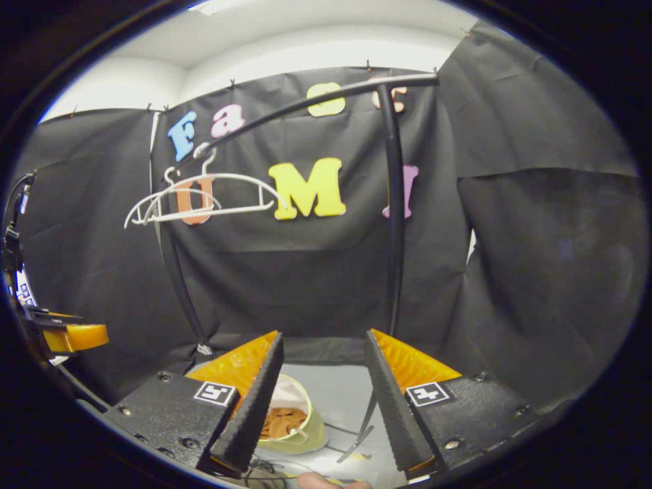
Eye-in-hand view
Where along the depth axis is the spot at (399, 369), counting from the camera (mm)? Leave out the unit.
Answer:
94
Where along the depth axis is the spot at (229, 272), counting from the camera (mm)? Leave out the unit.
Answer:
1100
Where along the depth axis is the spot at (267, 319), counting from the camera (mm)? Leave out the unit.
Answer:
1213
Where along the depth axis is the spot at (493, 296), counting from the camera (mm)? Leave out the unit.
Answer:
655
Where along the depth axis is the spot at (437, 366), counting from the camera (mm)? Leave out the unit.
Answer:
90
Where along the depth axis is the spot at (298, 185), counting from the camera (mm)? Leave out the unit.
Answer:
990
